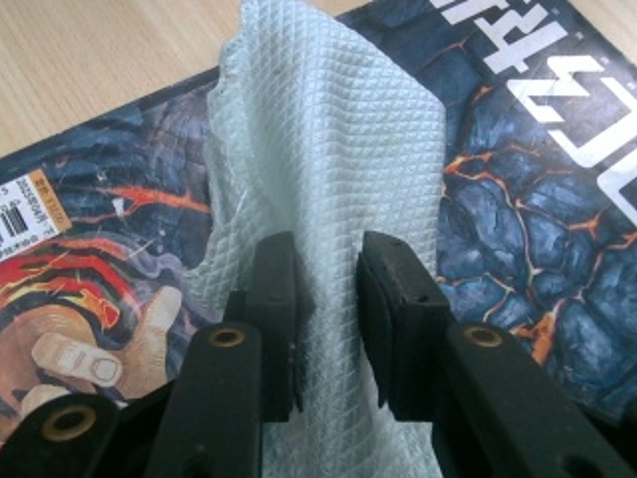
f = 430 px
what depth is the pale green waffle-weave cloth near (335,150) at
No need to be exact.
Roughly 9 cm.
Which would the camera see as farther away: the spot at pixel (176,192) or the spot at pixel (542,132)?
The spot at pixel (542,132).
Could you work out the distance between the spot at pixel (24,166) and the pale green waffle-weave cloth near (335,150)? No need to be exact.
Roughly 8 cm.
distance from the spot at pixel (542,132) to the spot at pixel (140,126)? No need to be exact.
Roughly 13 cm.
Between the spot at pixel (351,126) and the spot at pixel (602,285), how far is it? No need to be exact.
Roughly 9 cm.
